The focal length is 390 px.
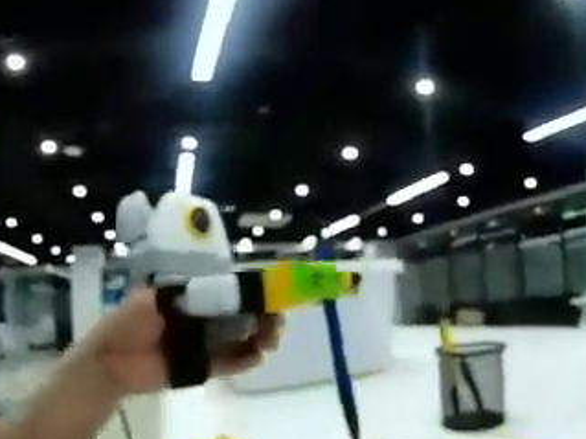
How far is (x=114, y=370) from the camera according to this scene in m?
0.258

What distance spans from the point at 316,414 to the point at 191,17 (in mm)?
2645

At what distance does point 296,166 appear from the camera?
195.63 inches

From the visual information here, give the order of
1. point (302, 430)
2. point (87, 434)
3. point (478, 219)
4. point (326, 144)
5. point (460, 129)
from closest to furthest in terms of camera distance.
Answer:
1. point (87, 434)
2. point (302, 430)
3. point (460, 129)
4. point (326, 144)
5. point (478, 219)

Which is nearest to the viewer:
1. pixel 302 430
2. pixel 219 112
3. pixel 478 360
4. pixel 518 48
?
pixel 478 360

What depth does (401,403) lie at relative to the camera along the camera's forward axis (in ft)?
1.731

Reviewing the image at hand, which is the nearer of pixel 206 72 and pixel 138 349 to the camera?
pixel 138 349

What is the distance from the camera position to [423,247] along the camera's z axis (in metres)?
5.798

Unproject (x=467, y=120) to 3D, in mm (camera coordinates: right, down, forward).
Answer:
(1809, -1119, 3803)

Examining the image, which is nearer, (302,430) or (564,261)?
(302,430)

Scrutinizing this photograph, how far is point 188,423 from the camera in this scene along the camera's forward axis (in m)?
0.517

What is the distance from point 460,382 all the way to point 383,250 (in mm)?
5953

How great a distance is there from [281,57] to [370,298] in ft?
8.681

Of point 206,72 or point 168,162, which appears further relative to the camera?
point 168,162

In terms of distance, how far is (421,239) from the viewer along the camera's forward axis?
584.9 centimetres

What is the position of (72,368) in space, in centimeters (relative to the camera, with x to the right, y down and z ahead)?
(-17.3, 10.1, 24.6)

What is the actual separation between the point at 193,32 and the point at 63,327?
17.033 ft

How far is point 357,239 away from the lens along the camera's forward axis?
5751mm

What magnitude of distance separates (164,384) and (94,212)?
20.889ft

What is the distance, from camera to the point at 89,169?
4479 mm

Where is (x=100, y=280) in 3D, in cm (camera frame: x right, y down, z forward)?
(-328.9, 88.0, 594.5)

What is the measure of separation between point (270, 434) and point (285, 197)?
549.4 centimetres

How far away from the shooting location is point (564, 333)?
908 mm
